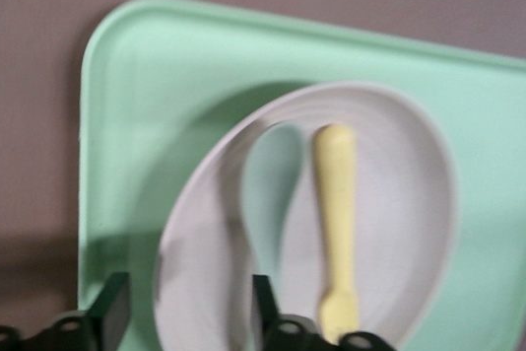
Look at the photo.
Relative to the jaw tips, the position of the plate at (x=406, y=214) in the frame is higher.
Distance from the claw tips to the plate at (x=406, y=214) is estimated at 16 cm.
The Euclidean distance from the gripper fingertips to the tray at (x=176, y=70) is 11 cm.
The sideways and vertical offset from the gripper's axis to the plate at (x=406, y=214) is 14 cm to the right and 2 cm up.
